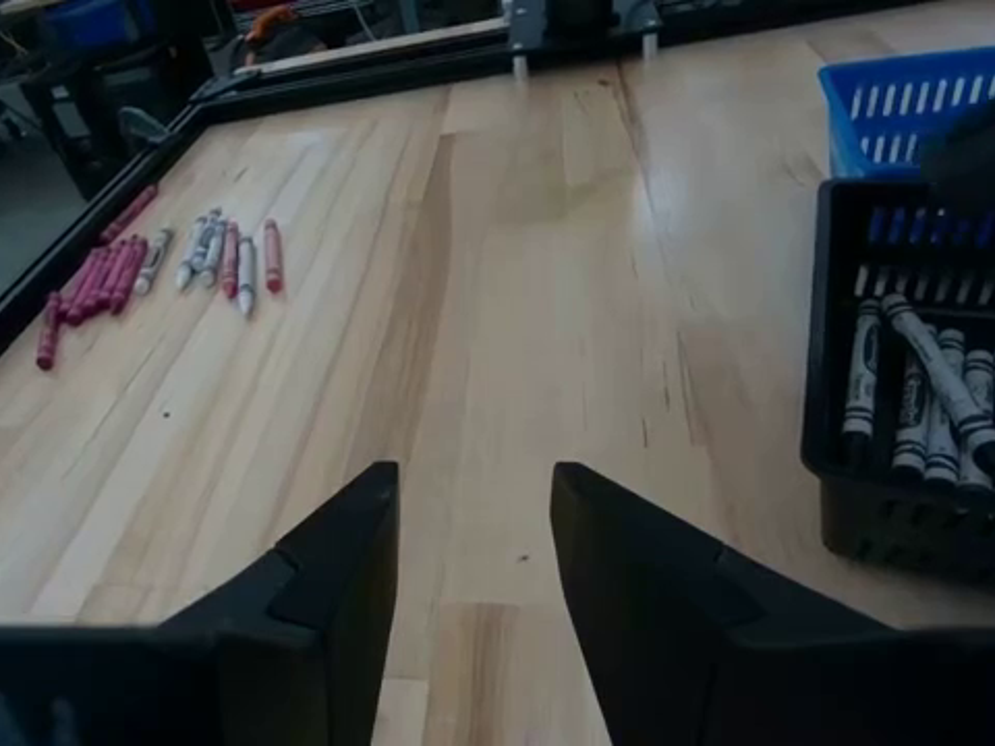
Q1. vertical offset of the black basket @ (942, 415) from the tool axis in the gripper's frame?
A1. Shift 1.2 inches down.

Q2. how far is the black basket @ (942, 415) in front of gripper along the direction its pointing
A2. Around 4.2 inches to go.

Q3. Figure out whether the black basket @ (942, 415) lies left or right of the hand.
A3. The black basket @ (942, 415)? right.

